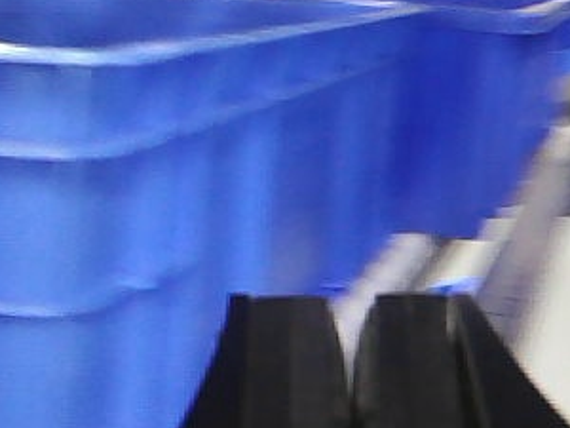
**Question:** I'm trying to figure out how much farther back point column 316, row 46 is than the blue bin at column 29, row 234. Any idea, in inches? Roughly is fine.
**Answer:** 5 inches.

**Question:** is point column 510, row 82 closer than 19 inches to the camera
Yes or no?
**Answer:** No.

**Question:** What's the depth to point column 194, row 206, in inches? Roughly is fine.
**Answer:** 13 inches.

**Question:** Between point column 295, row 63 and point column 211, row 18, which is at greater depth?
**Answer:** Point column 211, row 18.

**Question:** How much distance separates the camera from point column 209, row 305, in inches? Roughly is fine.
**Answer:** 14 inches.

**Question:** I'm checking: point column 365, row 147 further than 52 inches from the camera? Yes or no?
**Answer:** No.

